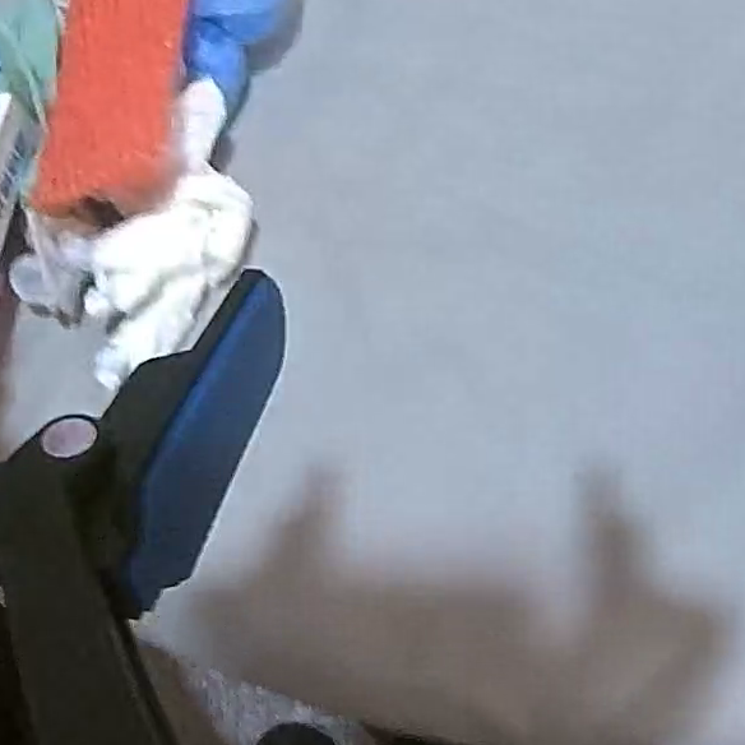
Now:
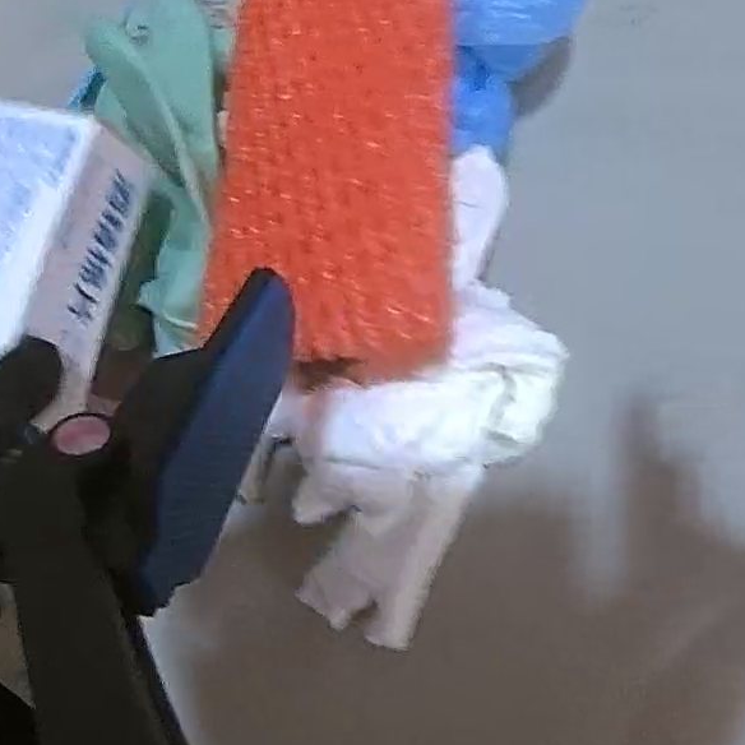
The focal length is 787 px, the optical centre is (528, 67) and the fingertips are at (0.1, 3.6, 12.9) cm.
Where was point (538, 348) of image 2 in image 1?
[230, 194]
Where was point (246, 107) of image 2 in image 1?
[65, 63]
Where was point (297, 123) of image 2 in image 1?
[94, 68]
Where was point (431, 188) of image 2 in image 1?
[165, 100]
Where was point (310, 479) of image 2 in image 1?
[94, 286]
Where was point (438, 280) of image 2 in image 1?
[164, 154]
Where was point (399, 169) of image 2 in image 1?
[147, 91]
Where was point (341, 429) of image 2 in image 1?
[110, 251]
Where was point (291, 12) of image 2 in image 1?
[96, 1]
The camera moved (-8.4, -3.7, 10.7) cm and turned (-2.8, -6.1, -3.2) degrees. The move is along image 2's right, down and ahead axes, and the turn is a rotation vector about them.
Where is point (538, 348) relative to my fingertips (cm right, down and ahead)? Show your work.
In image 1: (230, 194)
Lens distortion: too large to triangulate
Estimated depth ≈ 17.5 cm
Right of the camera ≈ 0.2 cm
Down from the camera ≈ 6.6 cm
Offset = (right, down, depth) - fingertips = (0.2, 6.6, 17.5) - (0.1, 3.6, 12.9) = (0.1, 3.0, 4.6) cm
Between the fingers? no
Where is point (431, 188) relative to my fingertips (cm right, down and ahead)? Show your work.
In image 1: (165, 100)
Lens distortion: too large to triangulate
Estimated depth ≈ 16.7 cm
Right of the camera = (x - centre x) × depth / focal length = (431 - 528) × 16.7 / 787 = -2.1 cm
Down from the camera = (y - centre y) × depth / focal length = (188 - 67) × 16.7 / 787 = 2.6 cm
Offset = (right, down, depth) - fingertips = (-2.1, 2.6, 16.7) - (0.1, 3.6, 12.9) = (-2.2, -1.0, 3.8) cm
Between the fingers? no
